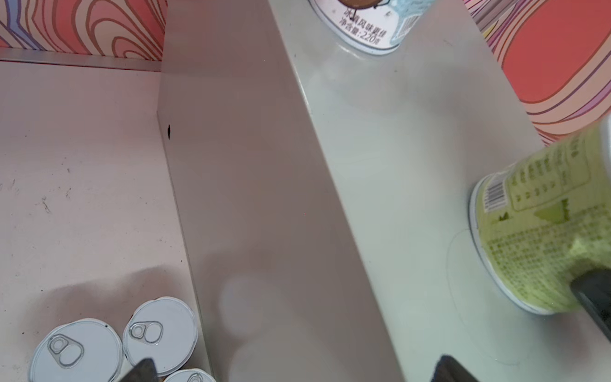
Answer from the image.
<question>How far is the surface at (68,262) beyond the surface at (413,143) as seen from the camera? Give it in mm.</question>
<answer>187 millimeters</answer>
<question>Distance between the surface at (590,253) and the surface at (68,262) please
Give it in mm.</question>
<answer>465 millimeters</answer>
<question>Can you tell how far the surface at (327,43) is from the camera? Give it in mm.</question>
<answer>171 millimeters</answer>
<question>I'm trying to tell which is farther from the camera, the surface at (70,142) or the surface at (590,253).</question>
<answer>The surface at (70,142)</answer>
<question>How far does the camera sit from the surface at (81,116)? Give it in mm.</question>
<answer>435 millimeters</answer>
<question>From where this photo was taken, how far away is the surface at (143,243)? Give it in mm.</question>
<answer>408 millimeters</answer>
